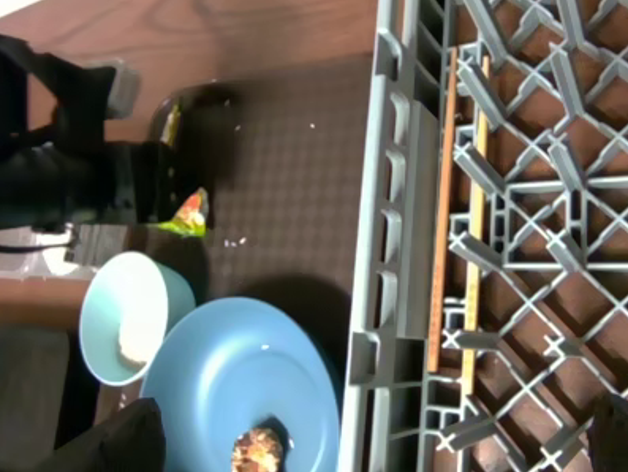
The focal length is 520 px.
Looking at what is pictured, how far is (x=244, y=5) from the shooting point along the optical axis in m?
0.563

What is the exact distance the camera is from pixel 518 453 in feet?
1.004

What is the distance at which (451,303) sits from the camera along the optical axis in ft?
1.134

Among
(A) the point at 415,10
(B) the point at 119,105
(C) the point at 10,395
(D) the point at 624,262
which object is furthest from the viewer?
(C) the point at 10,395

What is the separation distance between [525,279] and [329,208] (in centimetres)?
17.7

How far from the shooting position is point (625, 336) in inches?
11.38

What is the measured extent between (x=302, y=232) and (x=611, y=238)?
0.806ft

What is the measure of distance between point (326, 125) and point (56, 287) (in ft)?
1.293

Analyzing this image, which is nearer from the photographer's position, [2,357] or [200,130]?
[200,130]

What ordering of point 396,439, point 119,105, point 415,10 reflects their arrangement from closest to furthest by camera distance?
1. point 396,439
2. point 415,10
3. point 119,105

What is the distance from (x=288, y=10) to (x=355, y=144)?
0.180 meters

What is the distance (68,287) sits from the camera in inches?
24.74

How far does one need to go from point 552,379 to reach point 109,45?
0.652 metres

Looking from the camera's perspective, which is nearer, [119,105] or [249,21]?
[119,105]

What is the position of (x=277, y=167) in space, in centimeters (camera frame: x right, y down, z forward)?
(-3.2, -6.3, 48.4)

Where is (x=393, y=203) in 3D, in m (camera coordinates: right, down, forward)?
(0.051, -0.021, 0.324)

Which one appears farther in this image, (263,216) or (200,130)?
(200,130)

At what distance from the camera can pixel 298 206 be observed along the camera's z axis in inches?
18.10

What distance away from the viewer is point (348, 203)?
1.408 ft

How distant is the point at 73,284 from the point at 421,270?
0.445 meters

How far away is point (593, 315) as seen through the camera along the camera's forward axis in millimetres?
302

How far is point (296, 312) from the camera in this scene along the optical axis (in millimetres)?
436

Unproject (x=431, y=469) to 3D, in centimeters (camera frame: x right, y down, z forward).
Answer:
(8.1, 16.1, 34.1)
